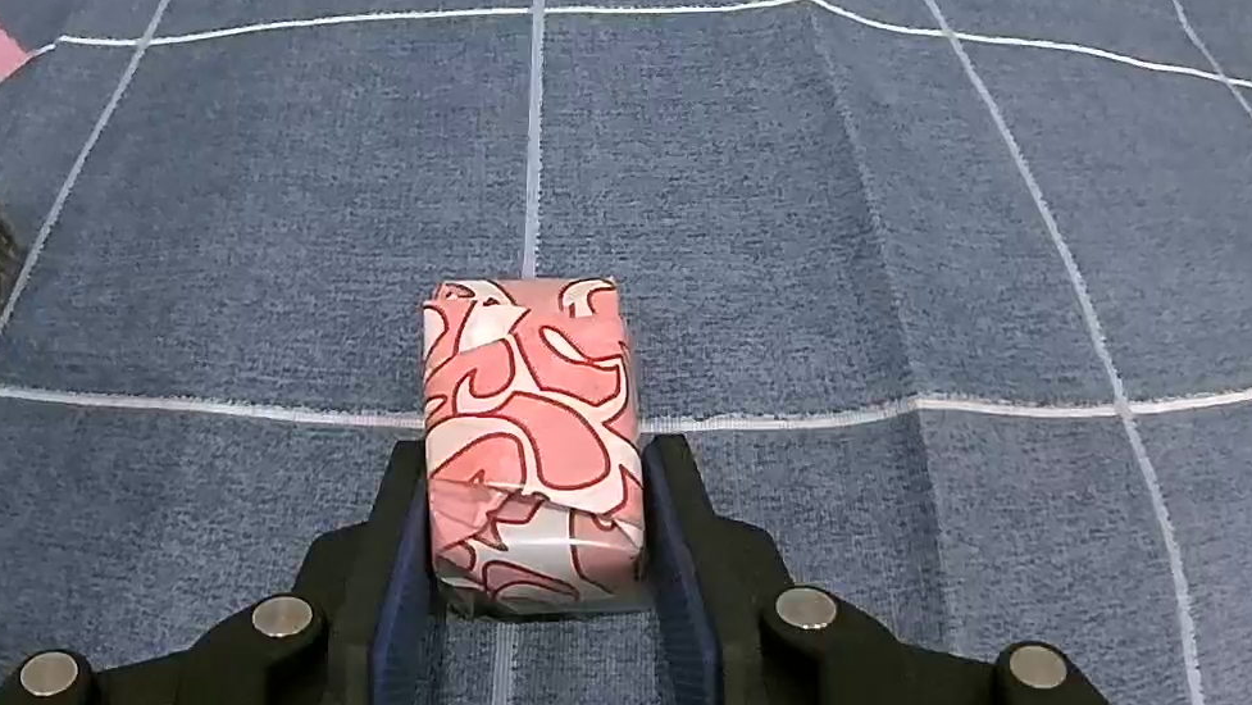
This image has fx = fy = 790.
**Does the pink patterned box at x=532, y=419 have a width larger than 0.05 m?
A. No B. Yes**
A

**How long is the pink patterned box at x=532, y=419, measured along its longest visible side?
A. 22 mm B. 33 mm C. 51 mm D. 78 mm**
C

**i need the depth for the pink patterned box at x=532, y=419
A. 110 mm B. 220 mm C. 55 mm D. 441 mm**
A

